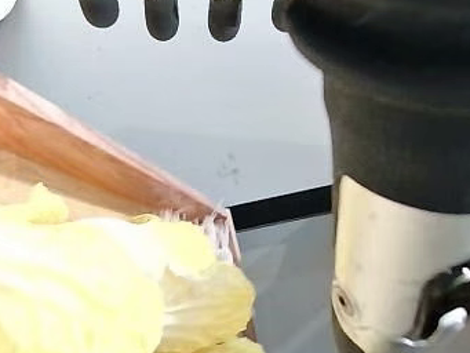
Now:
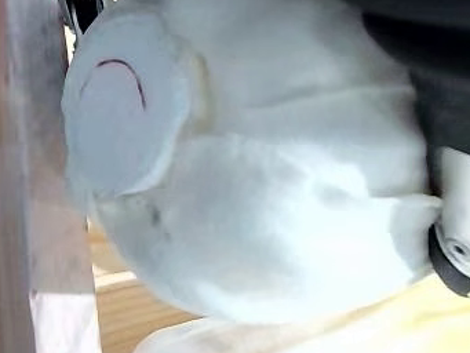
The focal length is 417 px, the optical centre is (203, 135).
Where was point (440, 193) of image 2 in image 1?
moved
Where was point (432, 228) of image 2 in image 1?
moved
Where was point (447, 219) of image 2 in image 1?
moved
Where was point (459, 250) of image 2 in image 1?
on the gripper
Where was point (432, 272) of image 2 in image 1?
moved
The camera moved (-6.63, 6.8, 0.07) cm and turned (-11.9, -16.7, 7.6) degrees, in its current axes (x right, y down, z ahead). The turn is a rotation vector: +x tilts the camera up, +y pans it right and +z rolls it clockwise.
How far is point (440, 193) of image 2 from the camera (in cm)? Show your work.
Match in image 1: it moved, so can't triangulate
Depth by eye: about 7.5 cm
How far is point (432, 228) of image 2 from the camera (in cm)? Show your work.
Match in image 1: it moved, so can't triangulate
Depth by eye: about 8.1 cm
